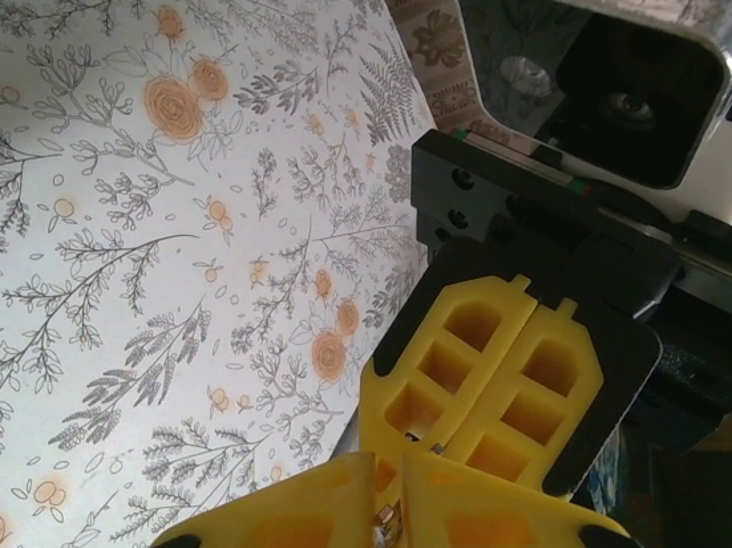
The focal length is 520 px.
Q: Is the gap between the camera and the spot at (274, 220) smaller than 20cm?
A: No.
Q: How much distance separates the camera from the spot at (312, 57)?
A: 44.2cm.
Q: From the camera's viewpoint, is the spot at (691, 8) closer in than the spot at (336, 226)?
A: Yes.
Q: I'd like to know how much farther the spot at (339, 398) is than the spot at (165, 342) from where the camera is.
A: 11.4cm.
Q: What depth would a depth sensor at the camera report for the spot at (659, 24)?
A: 6.4cm.
